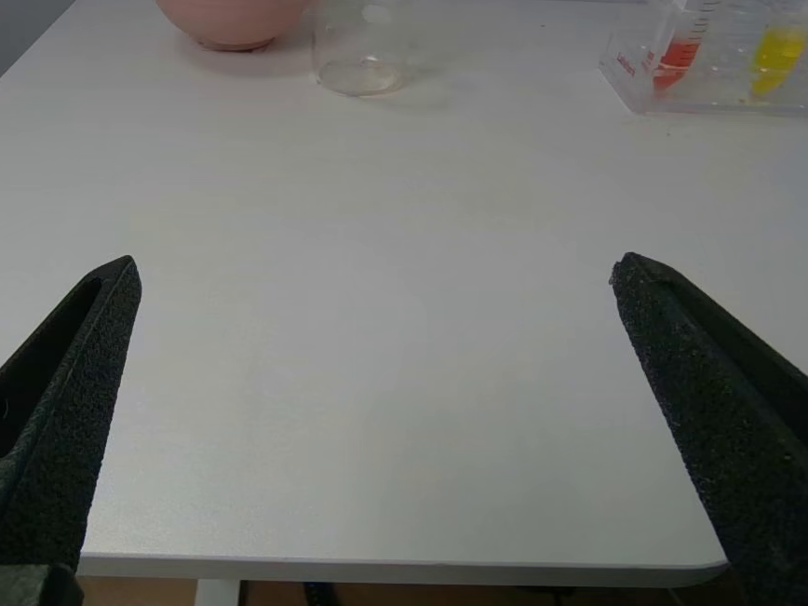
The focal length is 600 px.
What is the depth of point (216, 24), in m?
0.478
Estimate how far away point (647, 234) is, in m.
0.343
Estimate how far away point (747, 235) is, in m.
0.344
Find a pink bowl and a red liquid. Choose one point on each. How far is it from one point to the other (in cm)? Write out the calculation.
Pink bowl: at (236, 3), depth ≈ 45.8 cm
Red liquid: at (683, 49), depth ≈ 43.6 cm
Gap across the image ≈ 33.4 cm
Depth gap = 45.8 - 43.6 = 2.2 cm
Distance = sqrt(gap across the image^2 + depth gap^2) = sqrt(33.4^2 + 2.2^2) = 33.5 cm
